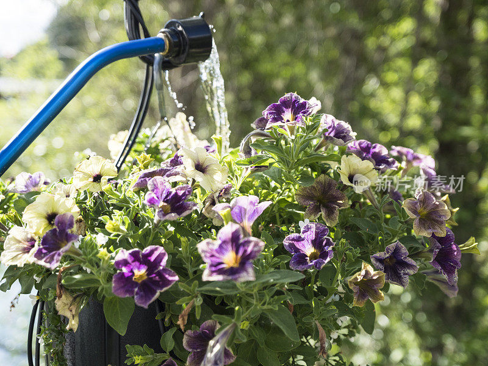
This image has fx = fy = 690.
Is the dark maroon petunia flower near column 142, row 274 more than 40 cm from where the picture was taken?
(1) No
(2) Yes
2
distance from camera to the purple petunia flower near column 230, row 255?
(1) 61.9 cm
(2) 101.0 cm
1
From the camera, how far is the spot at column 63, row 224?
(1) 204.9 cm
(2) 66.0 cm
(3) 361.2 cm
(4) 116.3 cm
2
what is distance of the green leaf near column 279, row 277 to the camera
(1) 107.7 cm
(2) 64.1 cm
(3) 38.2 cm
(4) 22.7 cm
2
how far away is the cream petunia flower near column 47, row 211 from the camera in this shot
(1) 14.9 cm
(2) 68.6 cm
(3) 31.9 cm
2
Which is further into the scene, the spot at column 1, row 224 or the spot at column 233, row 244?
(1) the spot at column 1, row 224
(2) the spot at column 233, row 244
1
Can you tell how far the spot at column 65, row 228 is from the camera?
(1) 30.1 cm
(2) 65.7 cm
2
